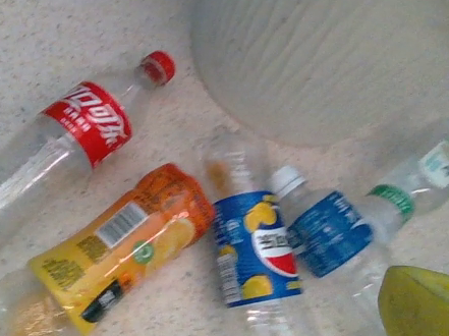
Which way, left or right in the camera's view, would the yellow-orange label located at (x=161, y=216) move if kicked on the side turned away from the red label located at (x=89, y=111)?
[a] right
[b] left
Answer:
b
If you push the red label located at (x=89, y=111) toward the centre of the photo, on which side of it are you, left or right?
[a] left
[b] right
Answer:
a
